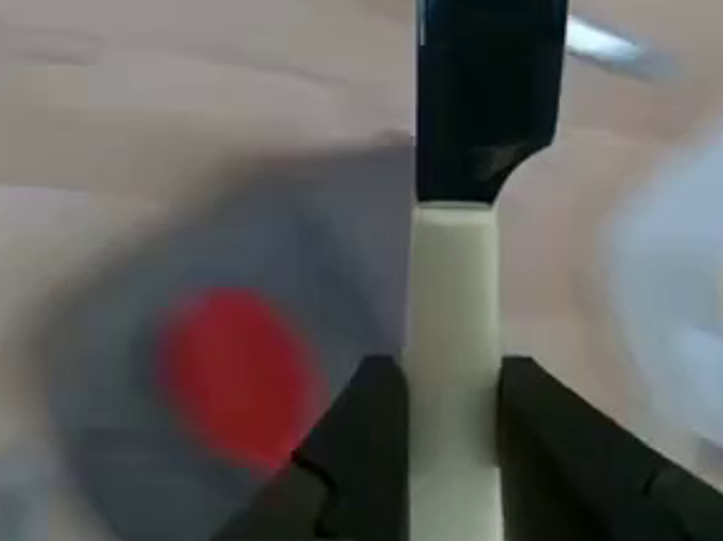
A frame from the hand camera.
What distance is pixel [709, 247] from the camera at, in inches? Digits only.
=> 13.6
Which one is deeper in the image, pixel [578, 36] or pixel [351, 159]?
=> pixel [578, 36]
What's the camera's distance to pixel [598, 398], in inches? Digits only.
=> 17.2
